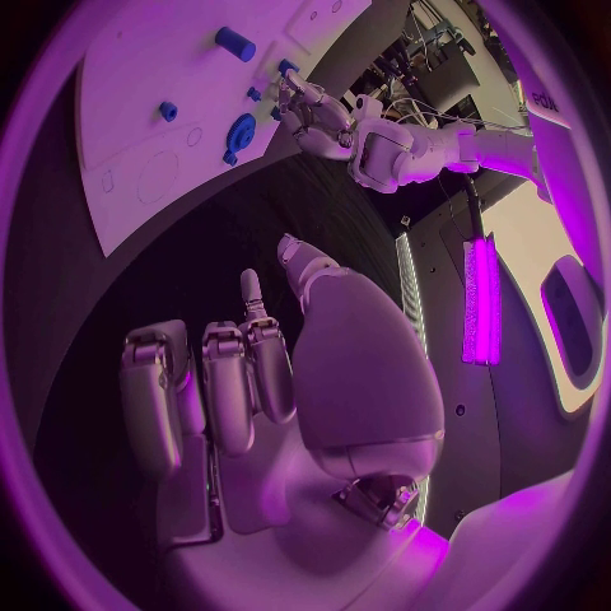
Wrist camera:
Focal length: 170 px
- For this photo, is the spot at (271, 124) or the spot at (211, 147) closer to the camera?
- The spot at (211, 147).
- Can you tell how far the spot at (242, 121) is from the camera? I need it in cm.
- Approximately 20.3 centimetres.
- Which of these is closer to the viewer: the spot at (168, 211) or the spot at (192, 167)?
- The spot at (192, 167).
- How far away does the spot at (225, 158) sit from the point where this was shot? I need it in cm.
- Approximately 24.8 centimetres.
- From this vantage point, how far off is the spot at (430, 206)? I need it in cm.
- Approximately 211.0 centimetres.
